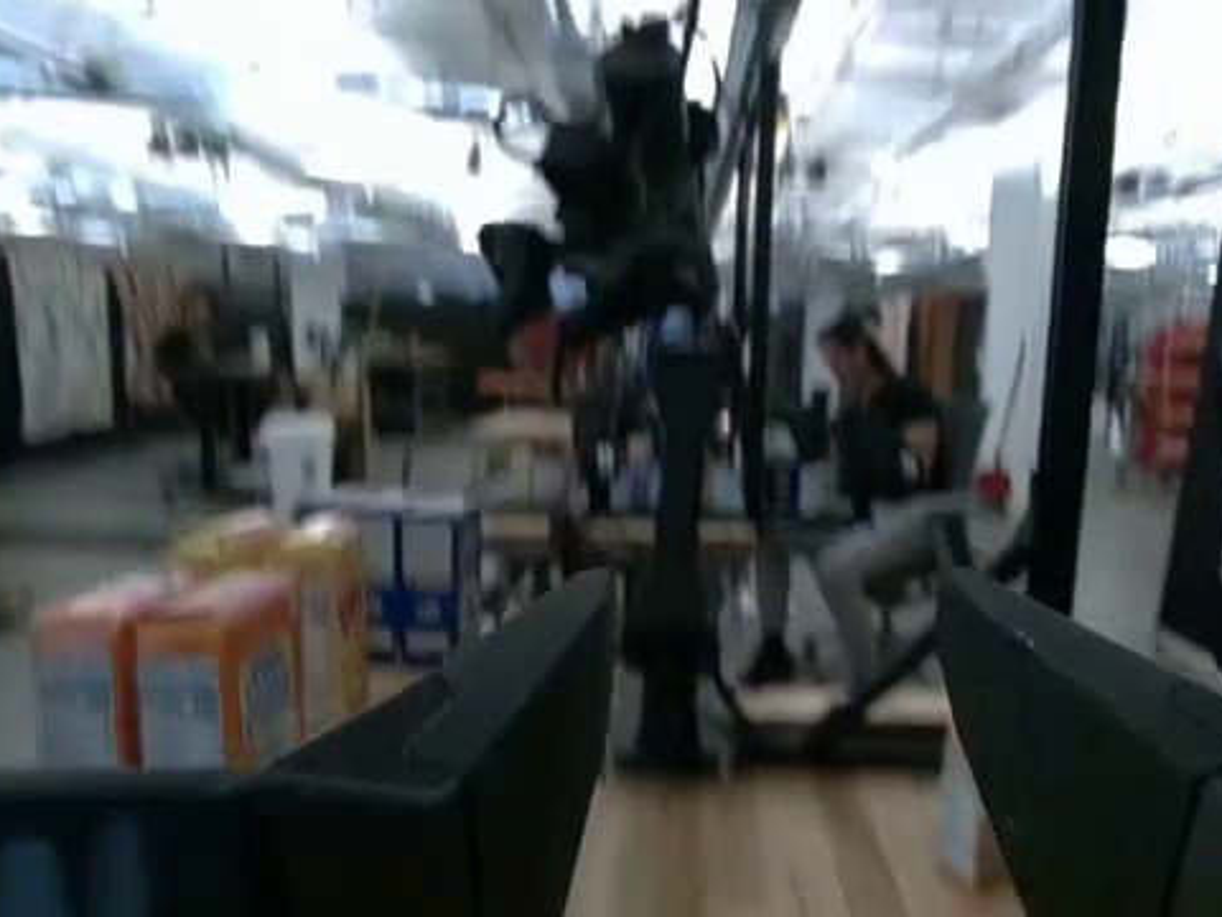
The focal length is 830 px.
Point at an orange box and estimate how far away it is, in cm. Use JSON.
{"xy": [217, 673], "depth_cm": 36.6}
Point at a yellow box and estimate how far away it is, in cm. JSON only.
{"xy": [319, 551], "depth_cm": 50.9}
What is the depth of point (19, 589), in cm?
358.8
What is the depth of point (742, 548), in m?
1.823
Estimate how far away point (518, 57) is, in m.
4.437
